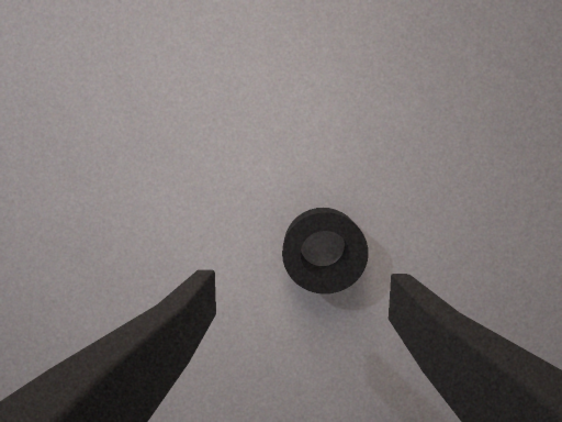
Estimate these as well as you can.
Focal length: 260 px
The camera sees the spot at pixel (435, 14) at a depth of 6.2 inches.
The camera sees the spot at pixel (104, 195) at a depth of 7.6 inches.
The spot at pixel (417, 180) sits 6.9 inches from the camera.
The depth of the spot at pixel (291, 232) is 6.6 inches.
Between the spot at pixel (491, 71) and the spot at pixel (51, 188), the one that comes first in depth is the spot at pixel (491, 71).
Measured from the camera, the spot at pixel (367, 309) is 7.7 inches away.
